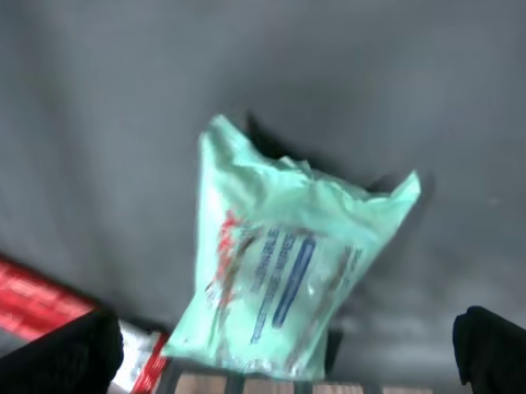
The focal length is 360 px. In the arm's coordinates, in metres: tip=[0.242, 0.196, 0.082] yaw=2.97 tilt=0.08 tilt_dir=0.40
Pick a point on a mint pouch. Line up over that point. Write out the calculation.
Mint pouch: at (296, 229)
Where the gripper would land: (297, 242)
Error right in the picture ≈ -0.001 m
Error up in the picture ≈ 0.003 m
Picture right, in the arm's axes = (cos(yaw), sin(yaw)) = (cos(2.97), sin(2.97)) = (-0.985, 0.171)
Picture up, in the arm's axes = (-sin(yaw), cos(yaw)) = (-0.171, -0.985)
Move = error right × picture right + error up × picture up = -0.001 × (-0.985, 0.171) + 0.003 × (-0.171, -0.985) = (0.000, -0.003) m
New position = tip + move = (0.242, 0.196) + (0.000, -0.003) = (0.242, 0.193) m
Distance to move = √(0.000² + (-0.003)²) = 0.003 m
Lined up already (within 0.02 m)? 0.003 < 0.02, so yes
